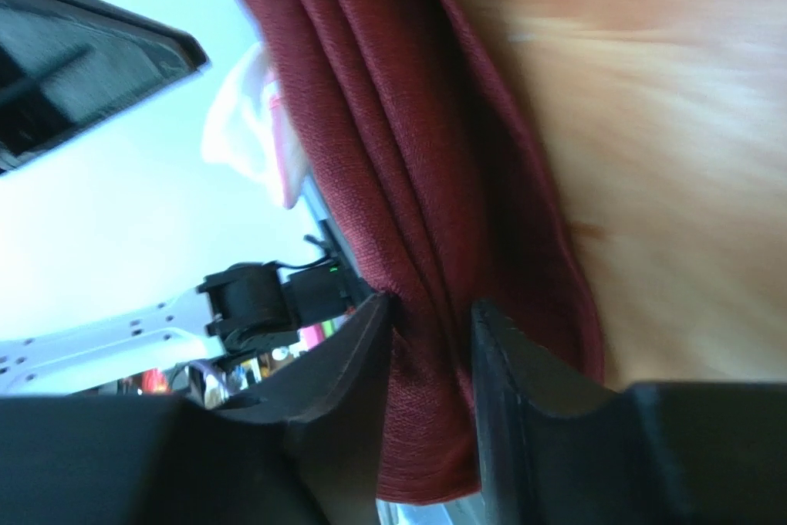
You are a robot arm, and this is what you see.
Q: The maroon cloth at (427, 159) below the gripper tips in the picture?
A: no
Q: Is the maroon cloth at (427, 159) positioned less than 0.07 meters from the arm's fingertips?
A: yes
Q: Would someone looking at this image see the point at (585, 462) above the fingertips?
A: no
